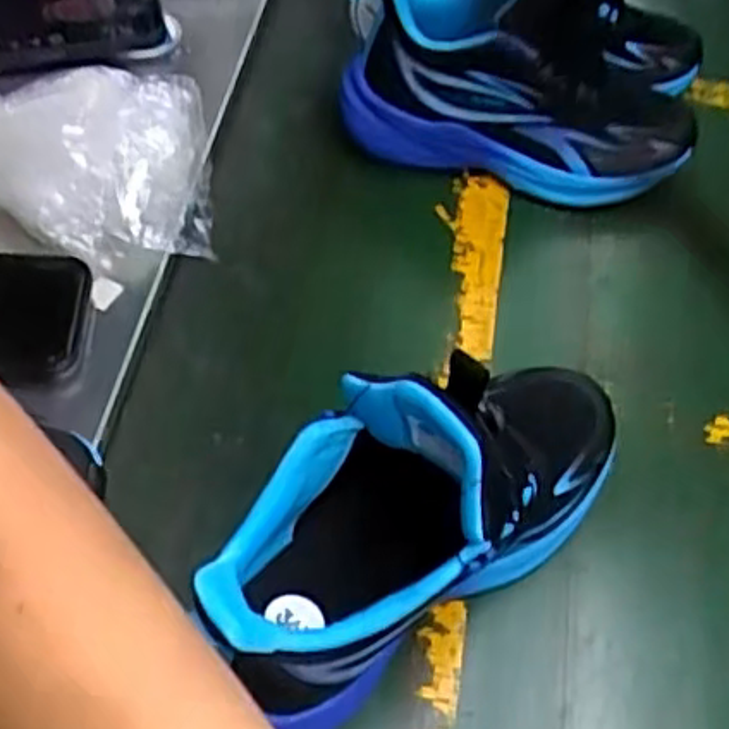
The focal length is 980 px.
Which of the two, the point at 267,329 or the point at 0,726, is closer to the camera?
the point at 0,726

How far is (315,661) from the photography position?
1.213ft

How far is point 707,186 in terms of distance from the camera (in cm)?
68.1

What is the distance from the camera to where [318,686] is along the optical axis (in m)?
0.384

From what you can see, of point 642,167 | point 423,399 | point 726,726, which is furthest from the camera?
point 642,167

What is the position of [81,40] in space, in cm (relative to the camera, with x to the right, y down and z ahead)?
(-18.6, -21.3, 65.1)

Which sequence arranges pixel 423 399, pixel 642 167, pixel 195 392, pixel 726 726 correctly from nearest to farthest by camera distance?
1. pixel 423 399
2. pixel 726 726
3. pixel 195 392
4. pixel 642 167

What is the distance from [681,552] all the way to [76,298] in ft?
1.121

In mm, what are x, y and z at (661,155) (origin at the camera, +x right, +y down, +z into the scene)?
(191, -134, 635)

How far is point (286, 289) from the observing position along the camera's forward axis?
575 mm

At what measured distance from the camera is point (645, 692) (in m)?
0.460

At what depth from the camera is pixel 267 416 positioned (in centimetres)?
52.6

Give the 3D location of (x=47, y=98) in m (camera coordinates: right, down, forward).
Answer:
(-0.179, -0.150, 0.557)

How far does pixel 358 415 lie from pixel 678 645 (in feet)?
0.669

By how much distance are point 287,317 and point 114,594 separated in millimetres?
337

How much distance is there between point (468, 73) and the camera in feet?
1.938

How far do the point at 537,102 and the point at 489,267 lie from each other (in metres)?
0.103

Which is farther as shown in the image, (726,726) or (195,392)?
(195,392)

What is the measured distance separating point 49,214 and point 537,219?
0.316m

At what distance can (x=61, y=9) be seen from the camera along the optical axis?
2.181ft

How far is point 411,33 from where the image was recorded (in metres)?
0.619

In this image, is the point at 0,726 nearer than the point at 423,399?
Yes

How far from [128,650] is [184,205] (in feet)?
1.237
